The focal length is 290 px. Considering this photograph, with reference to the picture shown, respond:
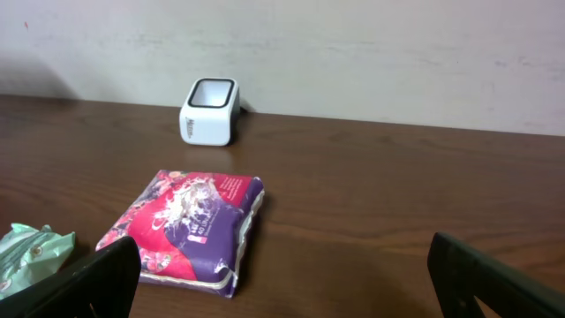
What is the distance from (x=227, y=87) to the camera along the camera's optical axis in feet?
1.705

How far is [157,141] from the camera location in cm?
51.2

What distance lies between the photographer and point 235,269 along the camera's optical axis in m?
0.242

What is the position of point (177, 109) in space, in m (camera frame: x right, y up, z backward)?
(-0.231, 0.109, -0.643)

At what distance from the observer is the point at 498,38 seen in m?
0.475

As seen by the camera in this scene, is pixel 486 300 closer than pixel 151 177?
Yes

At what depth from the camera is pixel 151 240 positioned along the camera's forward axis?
0.799ft

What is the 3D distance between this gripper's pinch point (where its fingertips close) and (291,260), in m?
0.211

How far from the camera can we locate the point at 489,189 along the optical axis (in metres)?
0.390

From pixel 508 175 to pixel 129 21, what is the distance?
0.730 meters

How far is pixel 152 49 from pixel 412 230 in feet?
1.932

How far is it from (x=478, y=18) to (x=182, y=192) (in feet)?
1.739

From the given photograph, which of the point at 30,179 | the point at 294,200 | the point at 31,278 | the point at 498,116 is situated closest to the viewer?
the point at 31,278

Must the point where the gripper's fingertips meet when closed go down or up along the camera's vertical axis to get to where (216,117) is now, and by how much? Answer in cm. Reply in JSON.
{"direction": "up", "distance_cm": 10.0}

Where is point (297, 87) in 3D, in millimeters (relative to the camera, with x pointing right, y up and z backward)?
(35, 141, -582)

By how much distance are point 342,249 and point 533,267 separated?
18.7 centimetres

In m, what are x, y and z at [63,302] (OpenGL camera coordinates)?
(-0.047, -0.031, -0.061)

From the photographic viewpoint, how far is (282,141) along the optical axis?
512 mm

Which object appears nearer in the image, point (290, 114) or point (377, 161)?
point (377, 161)

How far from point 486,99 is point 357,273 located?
1.480 ft

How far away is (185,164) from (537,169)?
0.540 meters

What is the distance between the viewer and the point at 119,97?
2.214ft

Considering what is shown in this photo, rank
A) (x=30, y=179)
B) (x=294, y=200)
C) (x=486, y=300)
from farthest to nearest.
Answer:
1. (x=30, y=179)
2. (x=294, y=200)
3. (x=486, y=300)

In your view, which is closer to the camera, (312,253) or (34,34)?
(312,253)

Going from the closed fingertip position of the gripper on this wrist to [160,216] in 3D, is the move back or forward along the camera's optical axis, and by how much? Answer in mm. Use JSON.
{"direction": "forward", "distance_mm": 170}

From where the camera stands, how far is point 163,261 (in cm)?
23.3

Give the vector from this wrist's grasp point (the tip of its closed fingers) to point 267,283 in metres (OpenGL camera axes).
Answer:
(-0.012, -0.084, -0.176)
